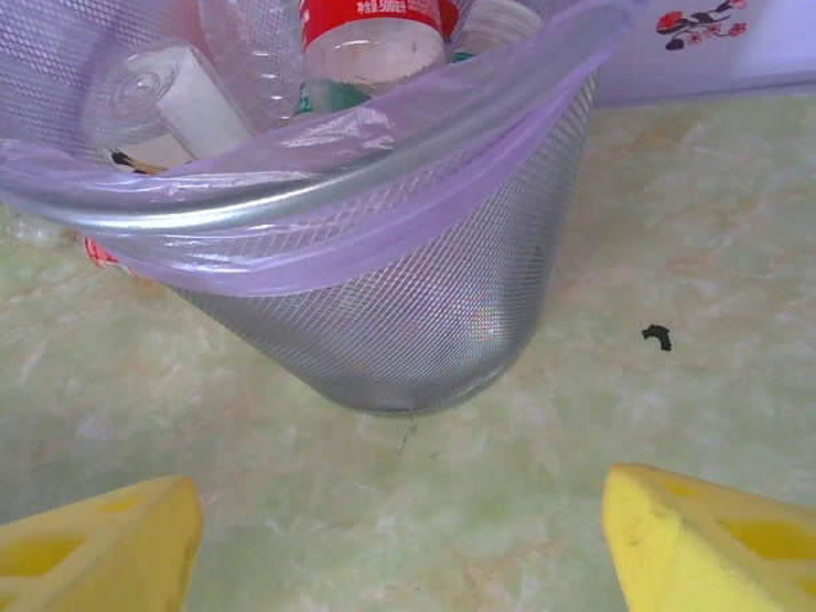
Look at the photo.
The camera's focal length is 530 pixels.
Question: Seen from the camera, does reaching the red label at [366, 14] from its left put the hand between the white label at [178, 93] and the red label at [366, 14]?
Answer: yes

Question: Facing the camera, which way do I nudge the red label at [366, 14] so it gets nearer the white label at [178, 93], my right or left?
Answer: right

